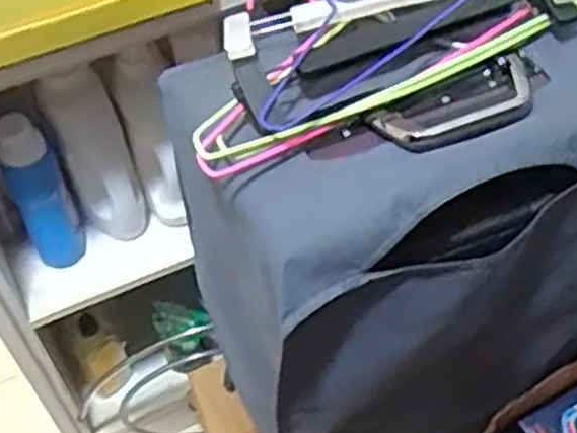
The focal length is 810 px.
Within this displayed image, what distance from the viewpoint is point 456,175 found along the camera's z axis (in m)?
0.60

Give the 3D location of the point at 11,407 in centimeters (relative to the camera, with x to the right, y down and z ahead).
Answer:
(-51.7, 35.6, 149.1)

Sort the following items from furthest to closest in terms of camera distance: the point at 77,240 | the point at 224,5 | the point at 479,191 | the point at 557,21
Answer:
the point at 77,240, the point at 224,5, the point at 557,21, the point at 479,191

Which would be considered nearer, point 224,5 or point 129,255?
point 224,5

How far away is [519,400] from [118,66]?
1.975 feet

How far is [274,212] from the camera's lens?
0.63 metres

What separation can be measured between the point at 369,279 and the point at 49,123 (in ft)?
1.78

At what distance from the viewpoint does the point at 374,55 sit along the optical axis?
668 millimetres

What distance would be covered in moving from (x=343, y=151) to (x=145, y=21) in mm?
247

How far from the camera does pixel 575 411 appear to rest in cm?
93.7

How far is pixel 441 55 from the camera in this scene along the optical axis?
690 millimetres

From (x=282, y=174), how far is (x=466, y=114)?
155 millimetres

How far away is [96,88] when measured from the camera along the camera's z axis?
98.3cm

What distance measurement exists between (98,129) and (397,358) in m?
0.51

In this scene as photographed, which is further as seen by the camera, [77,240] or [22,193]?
[77,240]

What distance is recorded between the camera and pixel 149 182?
1.07 m

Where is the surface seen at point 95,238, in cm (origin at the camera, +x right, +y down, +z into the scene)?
(-26.1, 3.0, 108.8)

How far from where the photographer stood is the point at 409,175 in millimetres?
615

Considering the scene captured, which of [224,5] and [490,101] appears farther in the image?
[224,5]

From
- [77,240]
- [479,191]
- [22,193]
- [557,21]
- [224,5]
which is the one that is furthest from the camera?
[77,240]

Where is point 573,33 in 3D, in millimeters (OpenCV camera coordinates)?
(244, -156, 704)

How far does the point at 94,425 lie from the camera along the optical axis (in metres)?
1.33

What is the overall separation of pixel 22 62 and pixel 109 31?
0.08m
